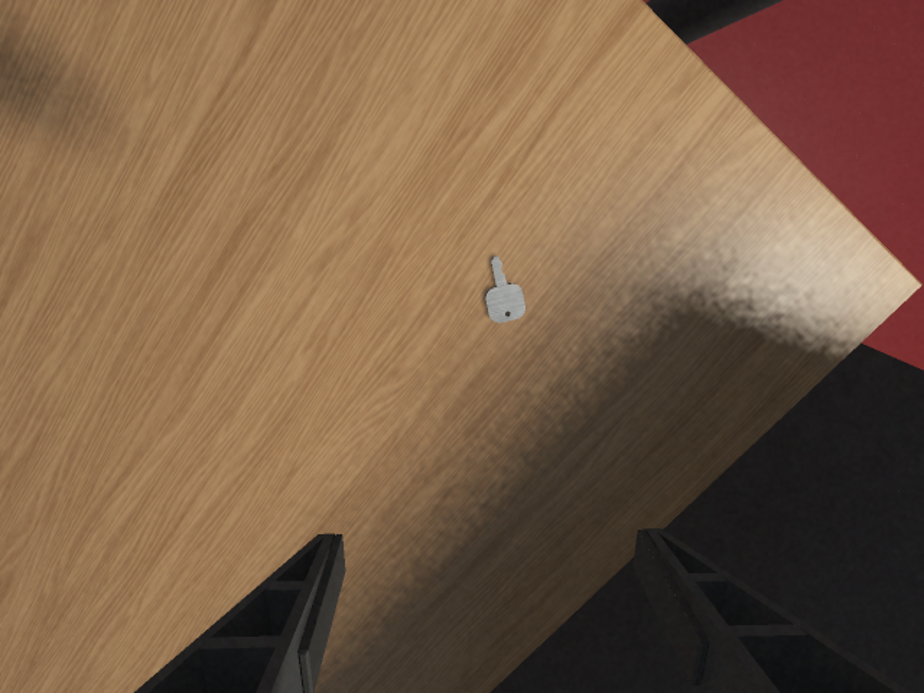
(1) Is the gripper lined up with the key to within 0.01 m? (Y/N)
Solution: N
(2) how much further forward from the fingertips to the key
(Unit: meters) Digits only.
Solution: 0.249
(3) In this image, how far are the gripper's fingertips from the spot at (x=19, y=26)? (Unit: meters) Digits only.
Solution: 0.386
(4) How far must I translate sideways so my jaws align with the spot at (x=163, y=367)? (Unit: meters)
Solution: 0.216 left
(5) How big is the sideways gap from the hand to the spot at (x=52, y=111), and which way? (Unit: meters)
Solution: 0.247 left
(6) Along the gripper's forward direction, how far do the fingertips have left to the spot at (x=52, y=111)? (Unit: meters) Digits only.
Solution: 0.242
